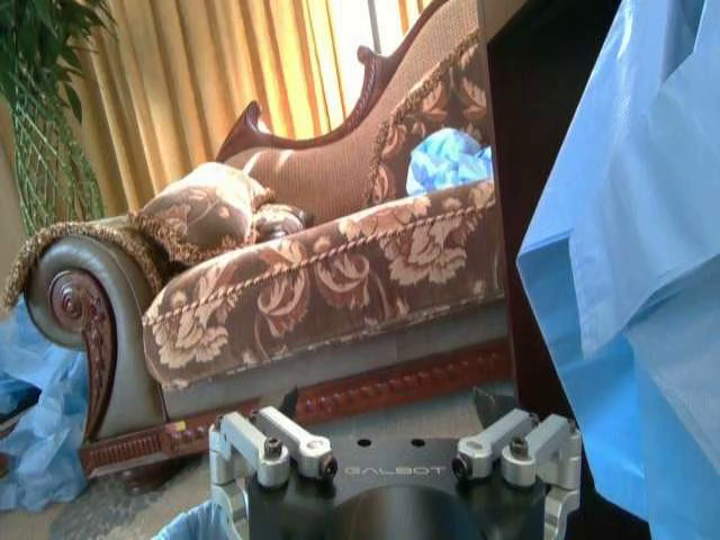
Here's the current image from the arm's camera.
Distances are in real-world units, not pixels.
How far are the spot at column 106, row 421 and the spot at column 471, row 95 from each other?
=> 1.51 meters
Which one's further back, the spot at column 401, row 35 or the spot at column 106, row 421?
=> the spot at column 401, row 35
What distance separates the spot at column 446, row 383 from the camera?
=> 0.99 meters
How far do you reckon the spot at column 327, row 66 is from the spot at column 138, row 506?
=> 2.02 meters
